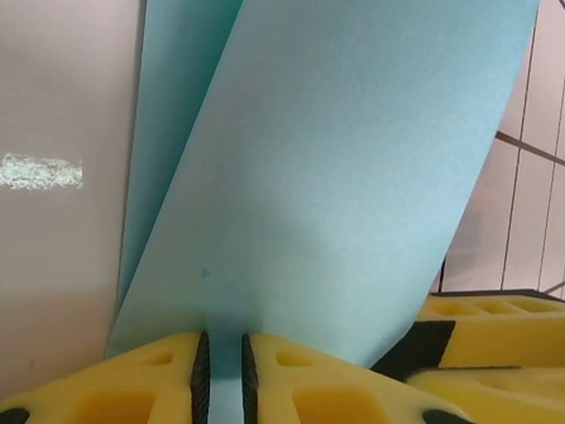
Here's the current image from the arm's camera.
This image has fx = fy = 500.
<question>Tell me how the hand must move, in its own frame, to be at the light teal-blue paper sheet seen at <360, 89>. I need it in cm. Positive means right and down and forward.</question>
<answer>[2.7, -4.3, 2.8]</answer>
